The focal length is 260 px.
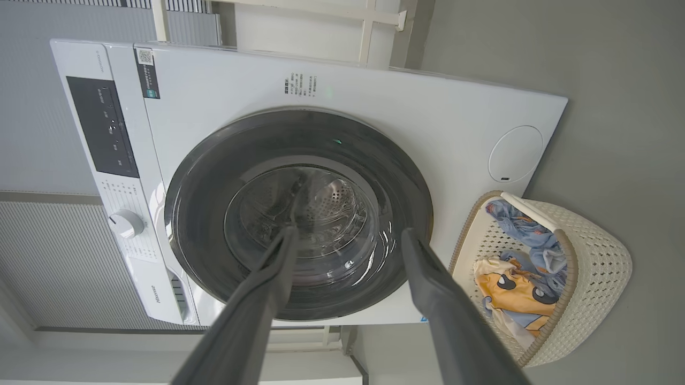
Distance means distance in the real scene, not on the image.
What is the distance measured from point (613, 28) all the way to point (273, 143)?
0.55 metres

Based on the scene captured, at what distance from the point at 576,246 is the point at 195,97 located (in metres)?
0.55

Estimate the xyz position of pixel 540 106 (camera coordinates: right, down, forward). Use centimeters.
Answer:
(34.0, -14.4, 44.6)

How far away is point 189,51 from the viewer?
0.35 meters

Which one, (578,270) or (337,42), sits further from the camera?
(337,42)

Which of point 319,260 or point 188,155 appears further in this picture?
point 319,260

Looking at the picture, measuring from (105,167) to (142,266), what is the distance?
0.695ft

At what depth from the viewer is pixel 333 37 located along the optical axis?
3.747 ft

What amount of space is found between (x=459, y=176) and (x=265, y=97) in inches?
14.31

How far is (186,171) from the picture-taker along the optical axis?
0.38m

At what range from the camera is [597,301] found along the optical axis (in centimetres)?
34.2

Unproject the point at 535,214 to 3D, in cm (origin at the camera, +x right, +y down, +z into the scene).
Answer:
(27.6, 3.3, 37.2)

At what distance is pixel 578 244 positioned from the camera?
0.34m

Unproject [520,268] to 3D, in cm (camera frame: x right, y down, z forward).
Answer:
(34.0, 14.7, 49.9)

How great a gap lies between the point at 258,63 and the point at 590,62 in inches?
21.03

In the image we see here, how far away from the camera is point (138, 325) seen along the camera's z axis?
165.5 centimetres

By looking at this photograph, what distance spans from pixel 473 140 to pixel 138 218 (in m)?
0.60

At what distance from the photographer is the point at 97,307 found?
5.090 feet

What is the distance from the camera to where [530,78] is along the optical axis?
55.2 cm

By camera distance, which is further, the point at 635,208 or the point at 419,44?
the point at 419,44

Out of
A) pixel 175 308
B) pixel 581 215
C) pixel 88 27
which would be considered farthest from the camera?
pixel 88 27

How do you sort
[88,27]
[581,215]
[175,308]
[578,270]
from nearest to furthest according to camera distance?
1. [578,270]
2. [581,215]
3. [175,308]
4. [88,27]

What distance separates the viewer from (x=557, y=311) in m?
0.33
